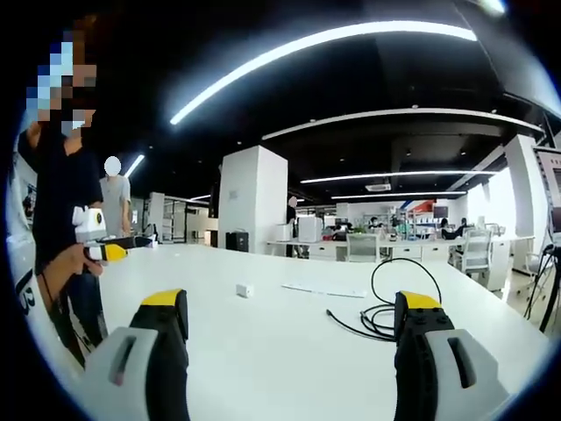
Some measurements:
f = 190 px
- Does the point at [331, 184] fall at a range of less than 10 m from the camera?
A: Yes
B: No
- A
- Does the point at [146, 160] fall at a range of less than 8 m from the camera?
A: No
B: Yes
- B
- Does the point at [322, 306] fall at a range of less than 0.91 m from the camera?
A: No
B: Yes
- B
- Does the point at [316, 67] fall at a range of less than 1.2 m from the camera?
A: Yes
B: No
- B
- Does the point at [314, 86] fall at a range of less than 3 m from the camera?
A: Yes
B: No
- A
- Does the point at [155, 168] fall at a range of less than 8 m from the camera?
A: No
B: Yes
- B
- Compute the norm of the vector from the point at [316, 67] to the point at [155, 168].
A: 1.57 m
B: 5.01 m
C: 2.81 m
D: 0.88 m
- B
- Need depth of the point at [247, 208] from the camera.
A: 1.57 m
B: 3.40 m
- B
